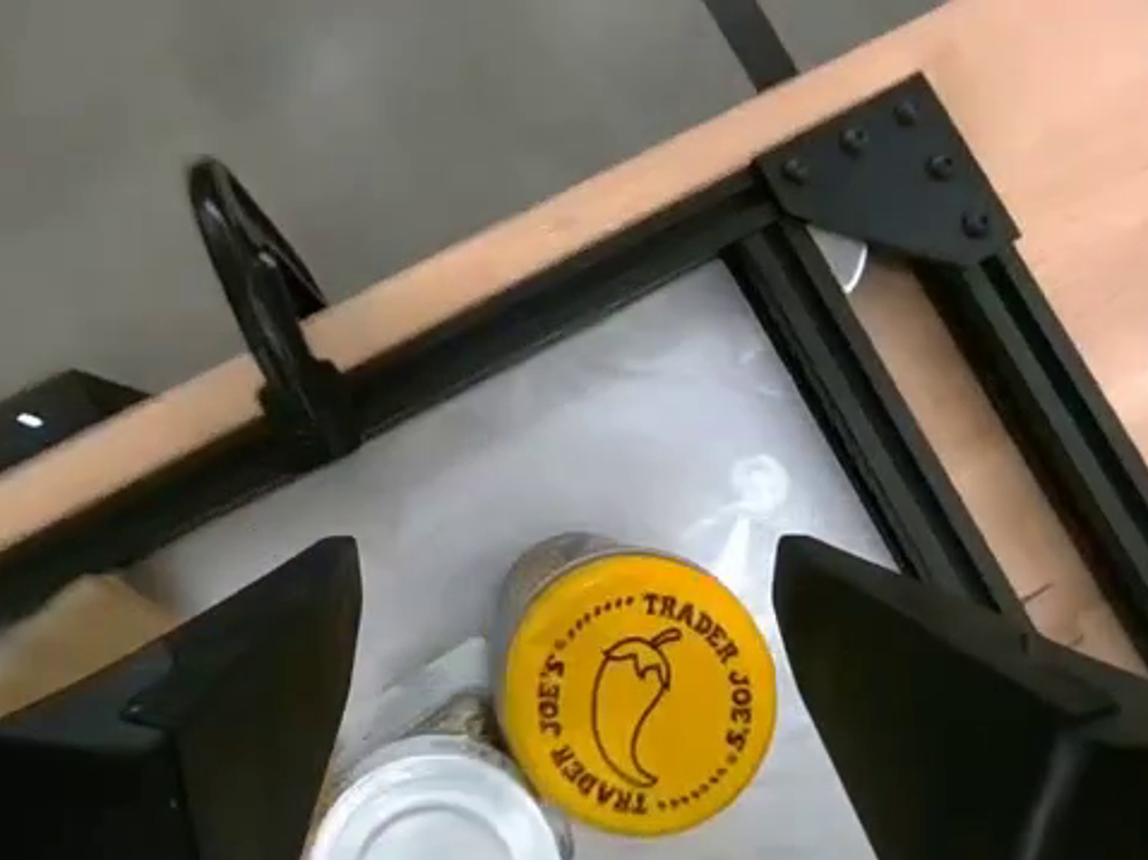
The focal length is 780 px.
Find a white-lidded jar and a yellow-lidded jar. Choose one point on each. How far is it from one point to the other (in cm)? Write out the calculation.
White-lidded jar: at (411, 813), depth ≈ 13.2 cm
Yellow-lidded jar: at (644, 678), depth ≈ 13.0 cm
Offset in the image plane ≈ 4.6 cm
Depth offset = 13.2 − 13.0 = 0.2 cm
Distance = √(offset in the image plane² + depth offset²) = √(4.6² + 0.2²) = 4.6 cm
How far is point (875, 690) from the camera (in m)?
0.081
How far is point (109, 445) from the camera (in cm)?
23.8
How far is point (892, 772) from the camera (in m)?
0.079
